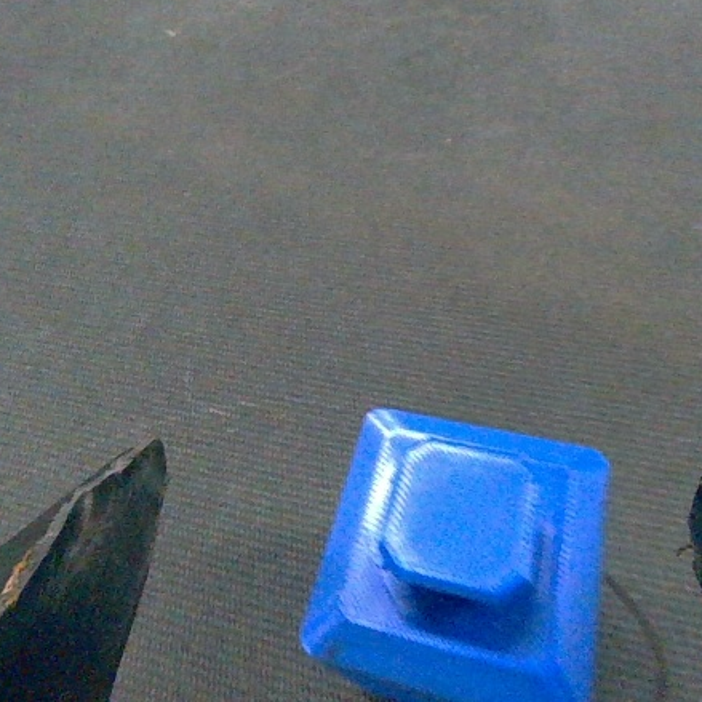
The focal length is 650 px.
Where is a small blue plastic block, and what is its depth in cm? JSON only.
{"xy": [458, 590], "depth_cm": 9.0}
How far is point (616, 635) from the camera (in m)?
0.162
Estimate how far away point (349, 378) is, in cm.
21.7
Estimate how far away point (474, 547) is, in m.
0.092
